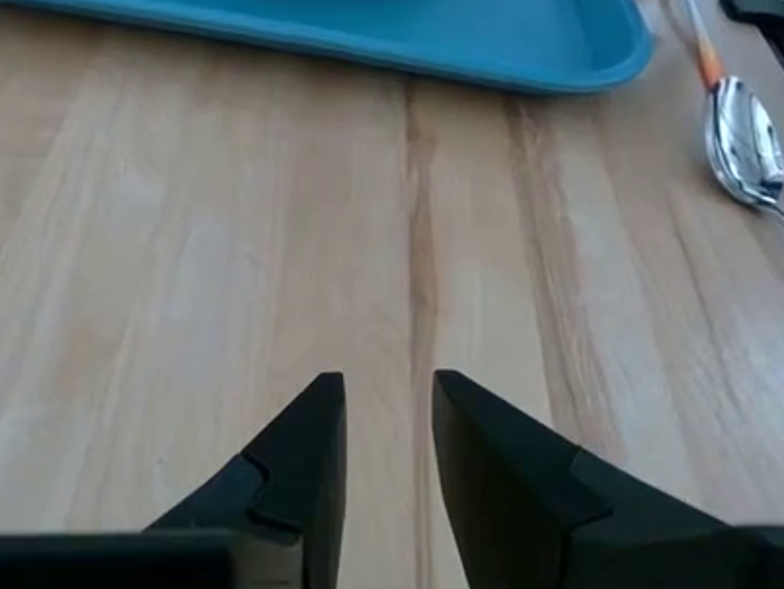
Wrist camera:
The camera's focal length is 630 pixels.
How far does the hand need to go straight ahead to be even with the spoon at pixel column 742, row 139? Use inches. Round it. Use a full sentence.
The forward distance from the fingertips along the tool axis to the spoon at pixel column 742, row 139 is 8 in.
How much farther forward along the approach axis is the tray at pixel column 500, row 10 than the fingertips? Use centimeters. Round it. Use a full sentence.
The tray at pixel column 500, row 10 lies ahead of the gripper tips, along the gripper axis, by 28 cm.
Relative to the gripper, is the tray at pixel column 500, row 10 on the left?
No
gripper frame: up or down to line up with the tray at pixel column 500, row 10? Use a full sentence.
For pointing at the tray at pixel column 500, row 10, the required vertical shift in the gripper frame is up.
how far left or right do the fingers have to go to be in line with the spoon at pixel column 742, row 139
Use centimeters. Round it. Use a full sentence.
The side offset from the fingertips to the spoon at pixel column 742, row 139 works out to 18 cm right.
